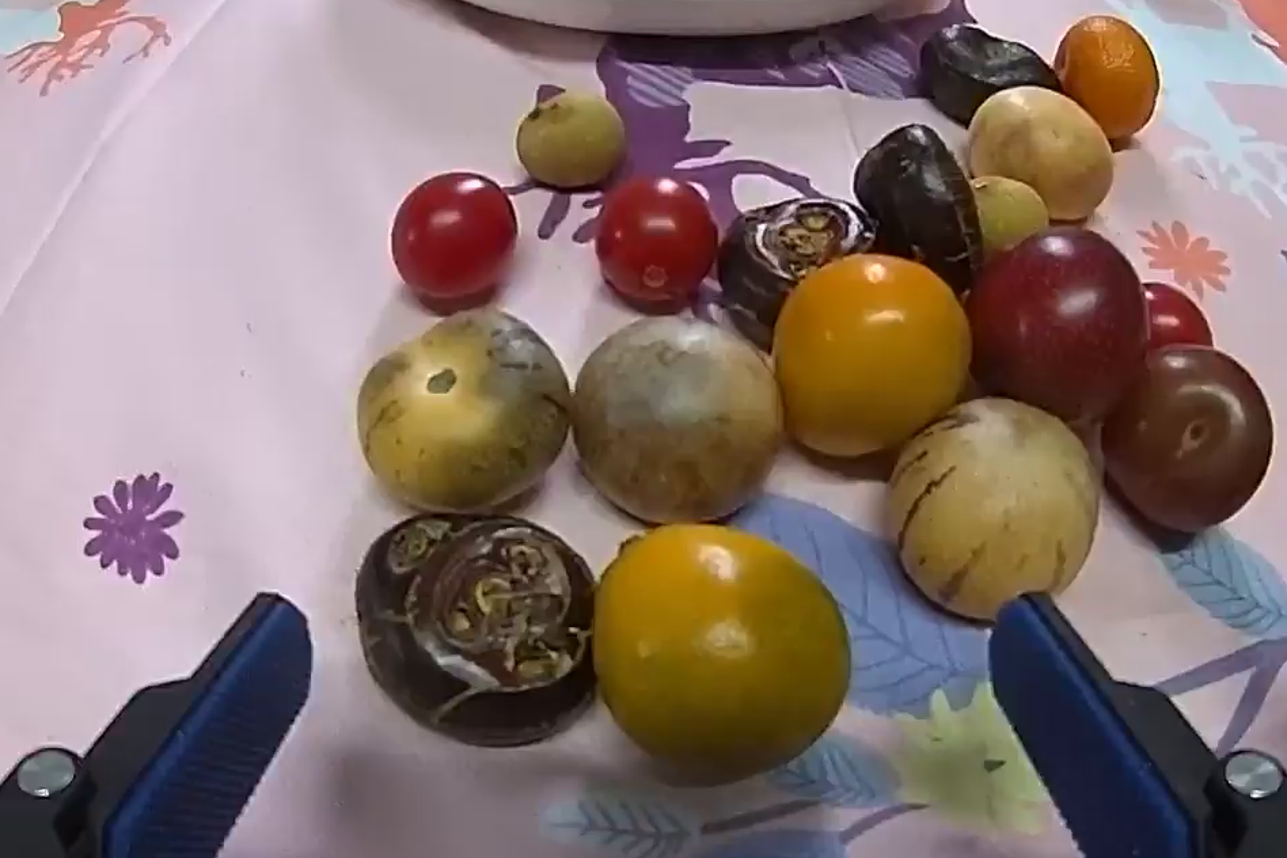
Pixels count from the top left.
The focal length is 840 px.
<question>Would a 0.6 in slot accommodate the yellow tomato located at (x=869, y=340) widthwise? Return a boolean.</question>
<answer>False</answer>
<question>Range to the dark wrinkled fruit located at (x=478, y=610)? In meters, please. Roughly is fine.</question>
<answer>0.13</answer>
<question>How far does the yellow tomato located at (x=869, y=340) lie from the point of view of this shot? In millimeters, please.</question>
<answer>147</answer>
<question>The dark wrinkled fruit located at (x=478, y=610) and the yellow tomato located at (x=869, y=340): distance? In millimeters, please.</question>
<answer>82</answer>
